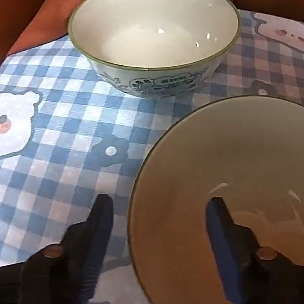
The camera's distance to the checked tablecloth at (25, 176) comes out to 193 mm.
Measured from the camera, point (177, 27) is 216 mm away.
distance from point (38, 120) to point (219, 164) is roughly 160 mm
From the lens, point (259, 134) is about 136 mm away.
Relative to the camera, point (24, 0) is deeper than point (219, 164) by 152 mm.
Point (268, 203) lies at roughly 149 mm from the camera.
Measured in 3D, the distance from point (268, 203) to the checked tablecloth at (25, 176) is 177 mm.
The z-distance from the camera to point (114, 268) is 160 mm.
